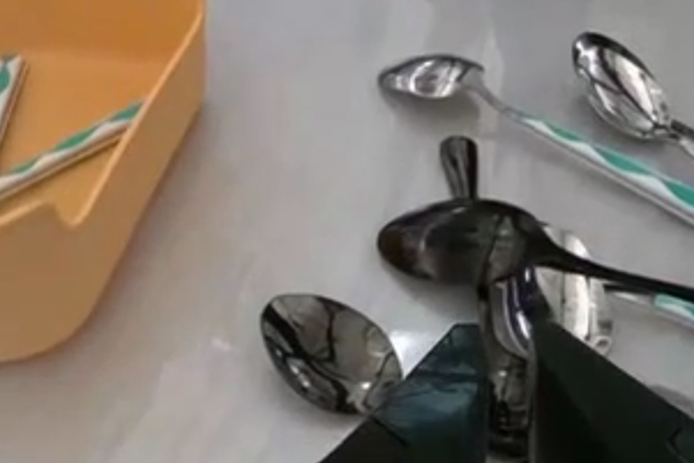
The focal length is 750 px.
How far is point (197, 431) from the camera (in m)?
0.26
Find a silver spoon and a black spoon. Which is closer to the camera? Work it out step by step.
Silver spoon: pixel (328, 348), depth ≈ 26.3 cm
Black spoon: pixel (462, 243), depth ≈ 29.8 cm
Compare the depths: 26.3 < 29.8
Closer: silver spoon
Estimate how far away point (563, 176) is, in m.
0.35
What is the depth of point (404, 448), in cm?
6.8
